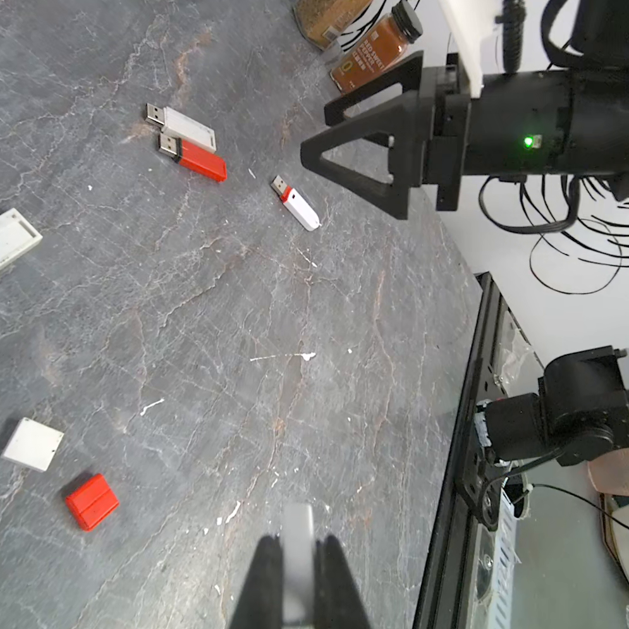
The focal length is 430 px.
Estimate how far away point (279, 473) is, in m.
0.274
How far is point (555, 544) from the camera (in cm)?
53.4
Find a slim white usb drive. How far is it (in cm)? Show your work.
Position in the image: (289, 195)
Opposite edges: (274, 179), (316, 227)
Span in pixels = √((316 - 274)² + (227 - 179)²) = 64 px
Real span ≈ 5.5 cm
Depth = focal length × real span / span in pixels = 430 × 5.5 / 64 = 37.0 cm
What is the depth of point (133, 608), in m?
0.192
